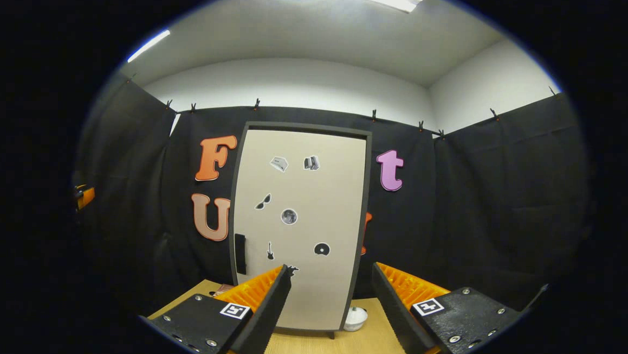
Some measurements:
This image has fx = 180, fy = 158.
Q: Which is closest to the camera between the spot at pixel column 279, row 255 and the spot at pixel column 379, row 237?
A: The spot at pixel column 279, row 255
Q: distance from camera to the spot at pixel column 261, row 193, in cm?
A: 42.5 cm
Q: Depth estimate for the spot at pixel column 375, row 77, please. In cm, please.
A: 166.9 cm
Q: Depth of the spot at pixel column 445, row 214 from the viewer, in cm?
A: 77.0 cm
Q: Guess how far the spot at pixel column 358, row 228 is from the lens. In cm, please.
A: 39.1 cm
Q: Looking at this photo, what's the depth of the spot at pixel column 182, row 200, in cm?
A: 90.4 cm
